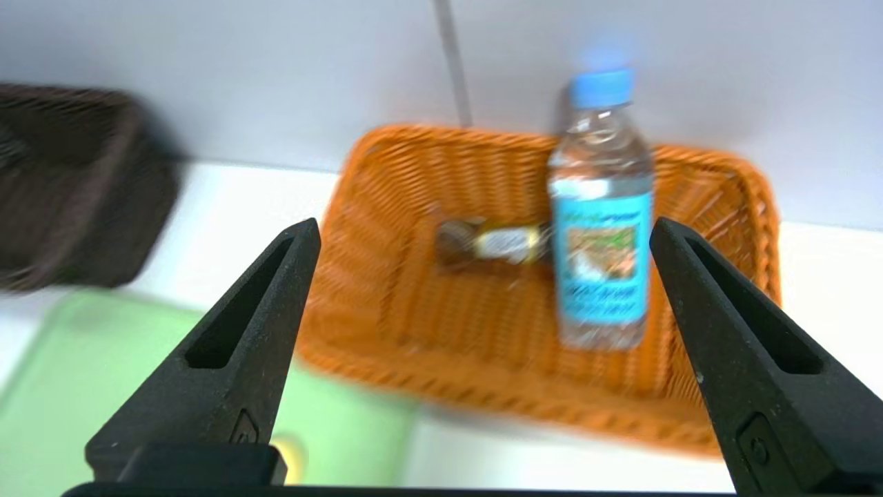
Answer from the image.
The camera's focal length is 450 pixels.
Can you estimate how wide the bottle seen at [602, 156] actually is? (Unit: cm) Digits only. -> 6.3
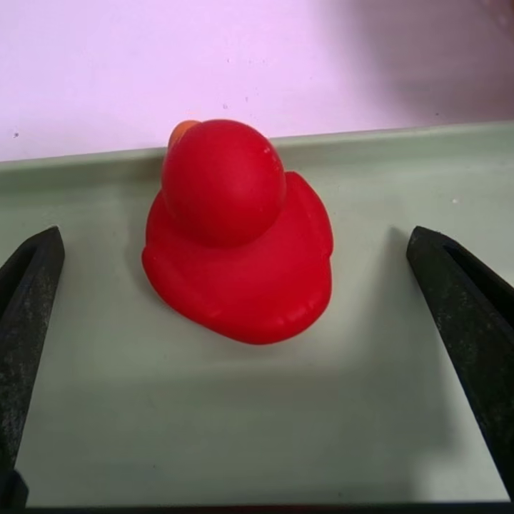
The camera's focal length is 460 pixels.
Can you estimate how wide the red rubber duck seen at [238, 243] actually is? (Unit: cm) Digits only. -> 4.5
